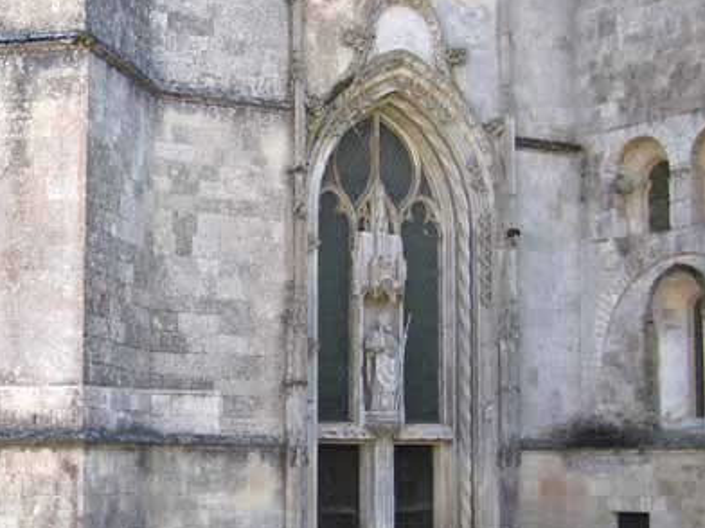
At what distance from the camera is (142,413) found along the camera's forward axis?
14900 mm

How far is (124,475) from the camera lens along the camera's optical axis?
1425 centimetres

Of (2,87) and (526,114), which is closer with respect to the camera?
(2,87)

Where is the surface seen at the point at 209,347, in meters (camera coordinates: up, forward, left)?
(-0.90, 15.73, 1.54)

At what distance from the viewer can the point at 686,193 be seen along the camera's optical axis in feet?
57.3

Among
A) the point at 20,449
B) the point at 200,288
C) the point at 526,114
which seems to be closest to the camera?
the point at 20,449

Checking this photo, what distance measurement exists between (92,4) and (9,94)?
1.19 m

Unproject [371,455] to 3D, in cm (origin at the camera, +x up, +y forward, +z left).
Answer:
(-225, 1722, -22)

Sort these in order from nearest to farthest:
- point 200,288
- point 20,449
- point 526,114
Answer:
point 20,449 < point 200,288 < point 526,114

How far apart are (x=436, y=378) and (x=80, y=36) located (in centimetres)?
656

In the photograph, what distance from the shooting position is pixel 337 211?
1746cm

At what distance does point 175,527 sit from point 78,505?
2069 millimetres

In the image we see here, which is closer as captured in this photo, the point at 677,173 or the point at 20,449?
the point at 20,449

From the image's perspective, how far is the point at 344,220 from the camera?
57.6 feet

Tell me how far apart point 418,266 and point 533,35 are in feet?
11.1

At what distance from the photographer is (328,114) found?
17.0 meters

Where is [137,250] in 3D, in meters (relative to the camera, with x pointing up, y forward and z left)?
(0.14, 15.00, 2.22)

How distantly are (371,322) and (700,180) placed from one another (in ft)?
13.8

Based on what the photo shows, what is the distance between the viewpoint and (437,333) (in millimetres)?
18072

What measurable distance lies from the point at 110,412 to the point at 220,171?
10.9ft

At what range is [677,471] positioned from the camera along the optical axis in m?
17.1

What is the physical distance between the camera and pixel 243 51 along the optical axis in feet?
53.8
